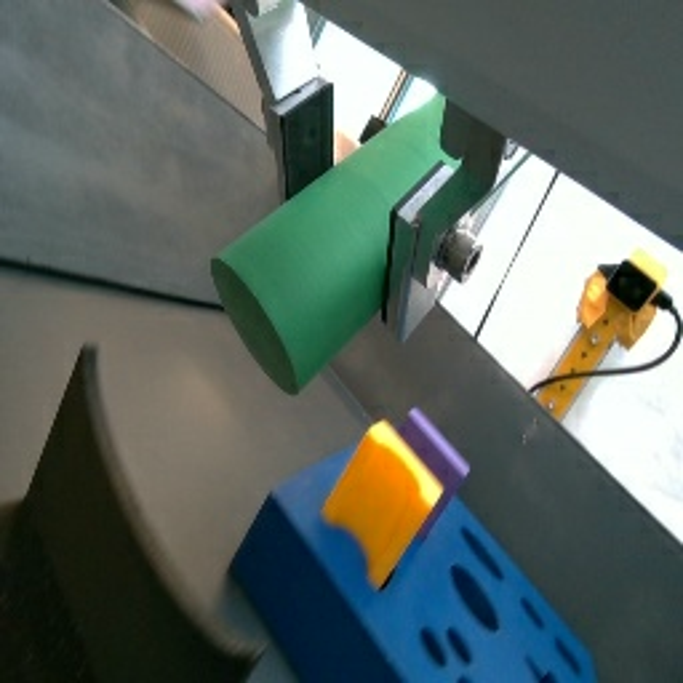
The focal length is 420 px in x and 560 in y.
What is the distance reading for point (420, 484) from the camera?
0.237 m

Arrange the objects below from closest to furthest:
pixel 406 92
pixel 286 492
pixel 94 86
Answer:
1. pixel 286 492
2. pixel 94 86
3. pixel 406 92

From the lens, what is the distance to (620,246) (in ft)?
1.803

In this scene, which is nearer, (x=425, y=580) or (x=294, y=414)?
(x=425, y=580)

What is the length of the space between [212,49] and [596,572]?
1375mm

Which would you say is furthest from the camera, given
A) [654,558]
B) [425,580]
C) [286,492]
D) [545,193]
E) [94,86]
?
[545,193]

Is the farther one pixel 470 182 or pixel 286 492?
pixel 286 492

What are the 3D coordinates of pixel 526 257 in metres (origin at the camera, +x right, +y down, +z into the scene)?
(0.277, -0.090, 0.595)

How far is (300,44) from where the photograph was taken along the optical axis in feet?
0.415

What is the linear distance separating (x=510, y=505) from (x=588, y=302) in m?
0.217

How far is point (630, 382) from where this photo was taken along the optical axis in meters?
0.565

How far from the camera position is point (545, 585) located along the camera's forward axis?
463mm

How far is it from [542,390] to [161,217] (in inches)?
19.25

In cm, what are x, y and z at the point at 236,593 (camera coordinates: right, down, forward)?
(-5.7, 11.0, 24.1)

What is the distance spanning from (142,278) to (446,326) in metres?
0.368

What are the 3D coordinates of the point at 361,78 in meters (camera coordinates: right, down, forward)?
(0.214, -1.520, 3.195)

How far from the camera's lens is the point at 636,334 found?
0.502 m

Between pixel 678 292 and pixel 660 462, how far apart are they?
0.560 feet

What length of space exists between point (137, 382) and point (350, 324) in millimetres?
241

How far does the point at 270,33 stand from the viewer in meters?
0.120

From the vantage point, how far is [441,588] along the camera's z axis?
0.281 meters

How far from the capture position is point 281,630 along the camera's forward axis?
233 millimetres
